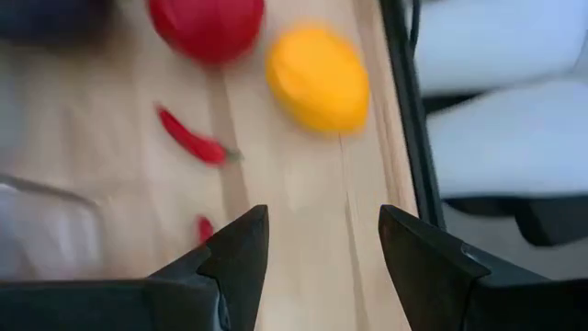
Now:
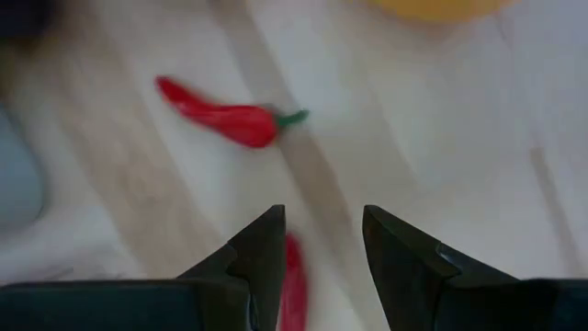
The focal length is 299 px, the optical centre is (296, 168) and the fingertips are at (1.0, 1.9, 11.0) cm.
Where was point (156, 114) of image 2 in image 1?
[144, 124]
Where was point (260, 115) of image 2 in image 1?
[215, 146]
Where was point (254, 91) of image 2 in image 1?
[214, 132]
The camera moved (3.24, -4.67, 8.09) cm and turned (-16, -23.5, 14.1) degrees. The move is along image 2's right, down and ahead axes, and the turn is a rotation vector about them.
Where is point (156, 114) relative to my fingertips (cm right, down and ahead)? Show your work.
In image 1: (144, 124)
Lens distortion: small
Without the rotation = (144, 124) rotated by (16, 23.5, -14.1) degrees = (257, 66)
Parallax in x = 257 - 156 = 101 px
Pixels from centre = 257 - 296 = -39 px
Depth = (focal length * move right - pixels from centre * move ahead) / parallax = (299 * 3.24 - (-39) * 8.09) / 101 = (968.76 - (-315.51)) / 101 = 1284.27 / 101 = 12.7 cm
Right of the camera = (x - centre x) * depth / focal length = (156 - 296) * 12.7 / 299 = -5.9 cm
Down from the camera = (y - centre y) * depth / focal length = (114 - 168) * 12.7 / 299 = -2.3 cm
From the fingertips = (right, down, depth) - fingertips = (-5.9, -2.3, 12.7) - (1.0, 1.9, 11.0) = (-6.9, -4.2, 1.7) cm
If I closed now, would that point be between the fingertips? no
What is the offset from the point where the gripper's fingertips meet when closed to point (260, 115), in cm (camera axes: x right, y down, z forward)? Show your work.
In image 1: (215, 146)
Lens distortion: small
Without the rotation = (215, 146) rotated by (16, 23.5, -14.1) degrees = (325, 66)
Parallax in x = 325 - 260 = 65 px
Pixels from centre = 325 - 296 = 29 px
Depth = (focal length * move right - pixels from centre * move ahead) / parallax = (299 * 3.24 - 29 * 8.09) / 65 = (968.76 - 234.61) / 65 = 734.15 / 65 = 11.3 cm
Right of the camera = (x - centre x) * depth / focal length = (260 - 296) * 11.3 / 299 = -1.4 cm
Down from the camera = (y - centre y) * depth / focal length = (115 - 168) * 11.3 / 299 = -2.0 cm
From the fingertips = (right, down, depth) - fingertips = (-1.4, -2.0, 11.3) - (1.0, 1.9, 11.0) = (-2.4, -3.9, 0.3) cm
If I closed now, would that point be between the fingertips? no
